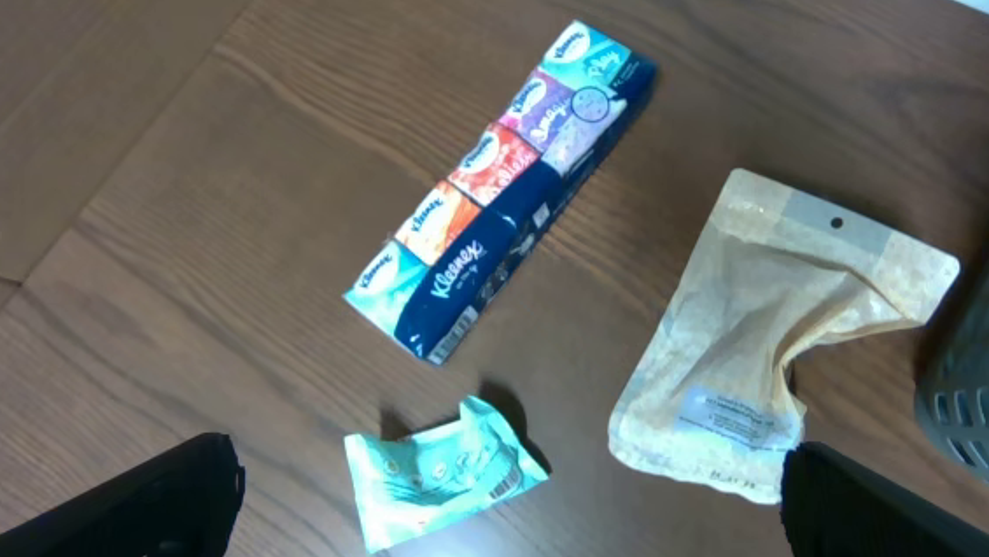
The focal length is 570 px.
Which of the teal packet at column 429, row 477 or the beige pouch has the larger y coordinate if y increases downward in the image? Format: JSON
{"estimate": "the teal packet"}
Which direction, right or left from the camera's perspective, does the beige pouch travel if someone pushes it directly toward the teal packet at column 429, row 477? Format: JSON
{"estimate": "left"}
If the image were rotated by two quarter turns, would the beige pouch sit on the right or left? Format: JSON
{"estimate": "left"}
Printing this photo line by line beginning at the top, would the teal packet at column 429, row 477 start printing earlier than the beige pouch? Format: JSON
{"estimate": "no"}
